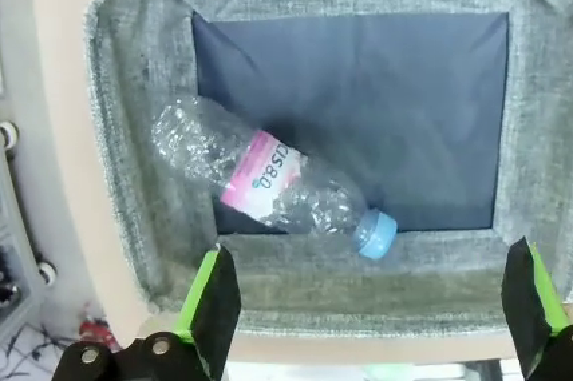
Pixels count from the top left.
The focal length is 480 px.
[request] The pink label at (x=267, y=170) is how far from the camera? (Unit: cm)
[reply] 28.4
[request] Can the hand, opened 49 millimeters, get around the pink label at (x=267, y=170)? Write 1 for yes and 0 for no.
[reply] 1
